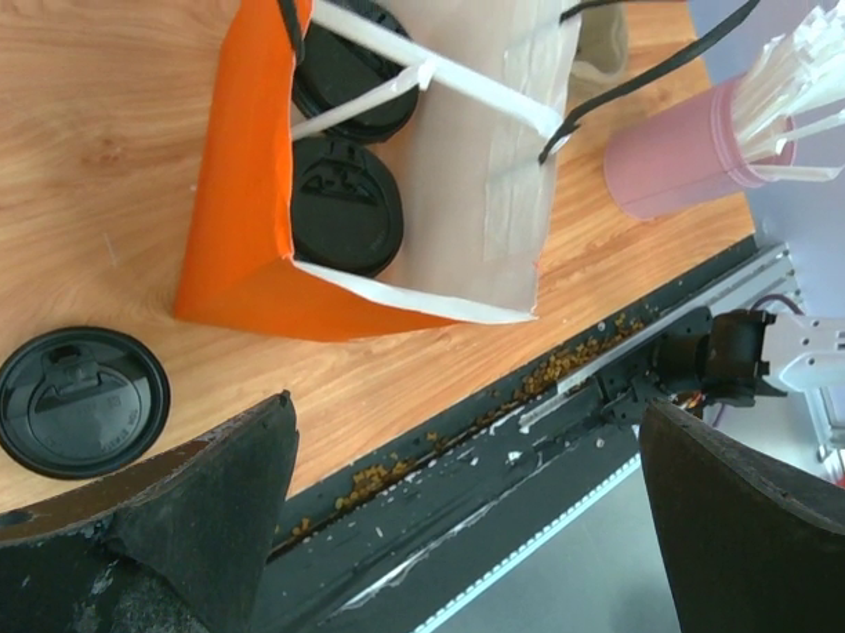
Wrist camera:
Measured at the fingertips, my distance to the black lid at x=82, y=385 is 317 mm.
